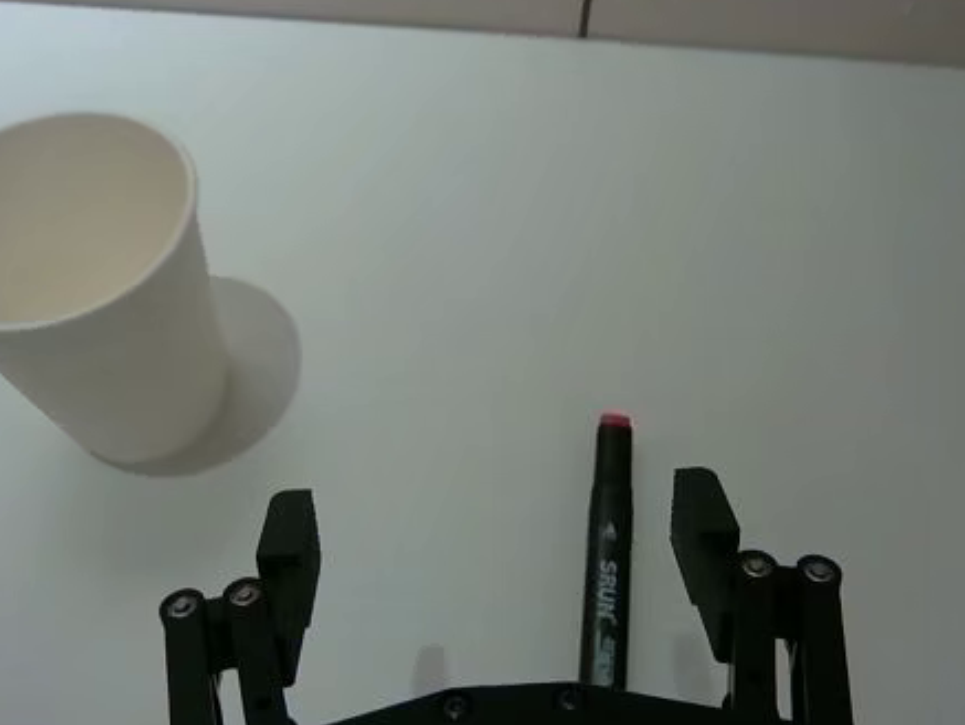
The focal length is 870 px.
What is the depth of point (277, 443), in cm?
34.3
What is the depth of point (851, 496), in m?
0.338
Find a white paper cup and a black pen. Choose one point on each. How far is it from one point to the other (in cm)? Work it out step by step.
White paper cup: at (49, 244), depth ≈ 31.4 cm
Black pen: at (608, 513), depth ≈ 31.1 cm
Difference in the image plane ≈ 22.4 cm
Depth difference = 31.4 - 31.1 = 0.3 cm
Straight-line distance = sqrt(difference in the image plane^2 + depth difference^2) = sqrt(22.4^2 + 0.3^2) = 22.4 cm
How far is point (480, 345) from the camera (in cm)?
37.4
